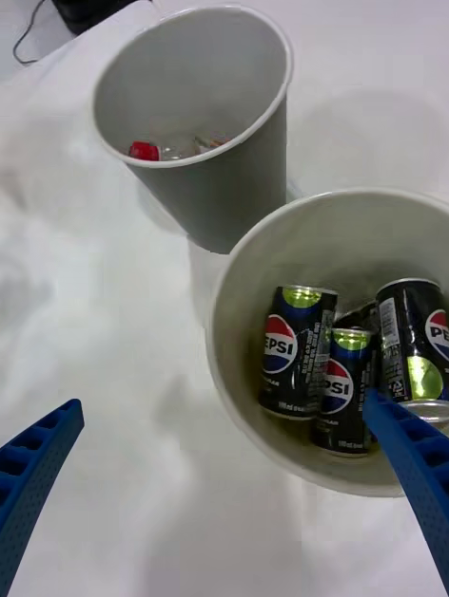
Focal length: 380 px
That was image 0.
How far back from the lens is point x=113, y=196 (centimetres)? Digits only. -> 62.4
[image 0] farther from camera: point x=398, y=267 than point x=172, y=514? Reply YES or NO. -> NO
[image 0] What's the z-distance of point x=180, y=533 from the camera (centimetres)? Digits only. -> 42.6
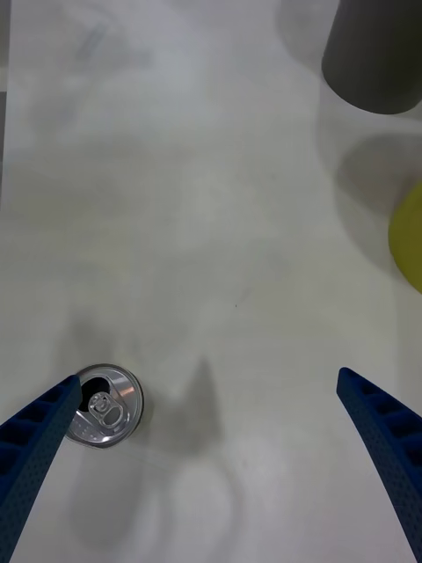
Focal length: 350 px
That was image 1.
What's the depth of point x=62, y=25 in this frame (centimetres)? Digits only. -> 46.5
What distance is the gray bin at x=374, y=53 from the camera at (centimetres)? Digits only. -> 40.5
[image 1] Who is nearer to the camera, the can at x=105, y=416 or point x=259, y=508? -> can at x=105, y=416
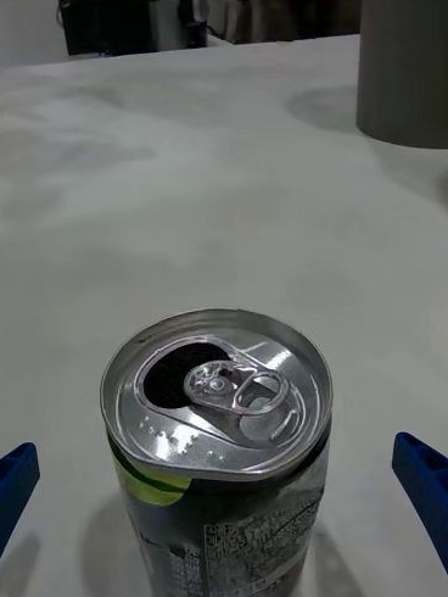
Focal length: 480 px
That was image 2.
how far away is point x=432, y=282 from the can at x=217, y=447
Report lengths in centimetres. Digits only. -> 26.0
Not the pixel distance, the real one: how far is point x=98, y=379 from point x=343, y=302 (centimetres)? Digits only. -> 15.3
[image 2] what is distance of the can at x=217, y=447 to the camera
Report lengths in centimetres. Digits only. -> 9.5
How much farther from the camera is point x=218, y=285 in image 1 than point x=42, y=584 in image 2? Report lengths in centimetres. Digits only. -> 19.2
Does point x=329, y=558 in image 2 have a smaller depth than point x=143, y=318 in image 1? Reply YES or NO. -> YES
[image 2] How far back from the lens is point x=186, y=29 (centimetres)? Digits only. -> 223.7
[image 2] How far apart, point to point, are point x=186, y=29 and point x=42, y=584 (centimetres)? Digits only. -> 247.2
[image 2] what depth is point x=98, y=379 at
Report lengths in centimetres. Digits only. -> 24.6
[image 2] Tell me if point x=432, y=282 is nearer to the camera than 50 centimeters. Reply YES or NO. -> YES
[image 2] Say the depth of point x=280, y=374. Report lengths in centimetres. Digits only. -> 11.0
